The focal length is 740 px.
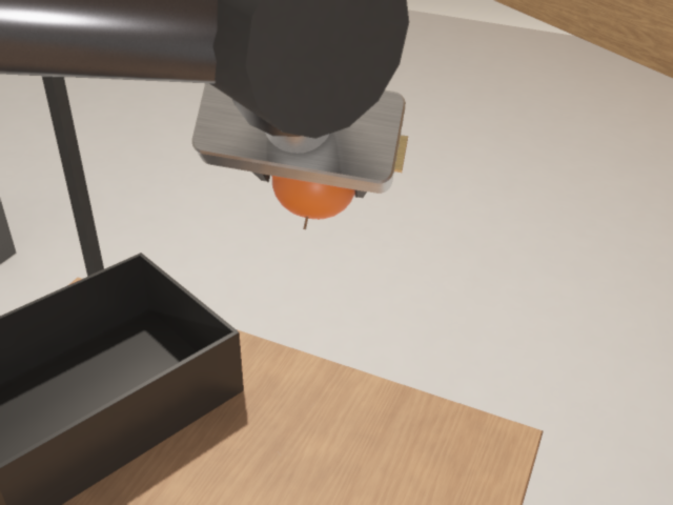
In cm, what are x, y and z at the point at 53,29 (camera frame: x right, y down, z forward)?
(-10.0, -7.9, 26.1)

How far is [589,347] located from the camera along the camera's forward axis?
7.267 feet

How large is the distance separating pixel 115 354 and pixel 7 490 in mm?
227

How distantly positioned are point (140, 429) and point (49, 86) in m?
1.163

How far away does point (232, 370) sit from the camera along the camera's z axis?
2.494 feet

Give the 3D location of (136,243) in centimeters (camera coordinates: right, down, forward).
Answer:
(-70.9, -3.2, 261.2)

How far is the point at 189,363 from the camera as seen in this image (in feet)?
2.324

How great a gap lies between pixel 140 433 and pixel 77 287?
0.191m

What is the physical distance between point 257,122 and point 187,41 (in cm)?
9.4

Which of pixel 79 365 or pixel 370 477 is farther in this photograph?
pixel 79 365

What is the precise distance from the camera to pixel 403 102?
44.3 centimetres

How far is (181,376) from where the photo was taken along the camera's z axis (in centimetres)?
70.8

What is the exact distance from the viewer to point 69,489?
26.37 inches

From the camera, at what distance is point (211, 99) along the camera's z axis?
0.448 metres

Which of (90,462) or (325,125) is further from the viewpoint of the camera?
(90,462)

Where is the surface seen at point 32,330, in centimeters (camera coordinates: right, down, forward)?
(-32.3, 8.3, 78.4)

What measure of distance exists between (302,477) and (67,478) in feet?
0.696

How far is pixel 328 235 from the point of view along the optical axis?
105.29 inches

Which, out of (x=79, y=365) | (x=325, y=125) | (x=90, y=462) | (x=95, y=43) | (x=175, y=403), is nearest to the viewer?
(x=95, y=43)

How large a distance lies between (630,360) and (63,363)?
5.914 ft

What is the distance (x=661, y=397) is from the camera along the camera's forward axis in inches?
80.98

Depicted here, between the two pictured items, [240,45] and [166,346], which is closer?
[240,45]

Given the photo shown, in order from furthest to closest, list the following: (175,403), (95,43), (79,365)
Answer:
(79,365), (175,403), (95,43)
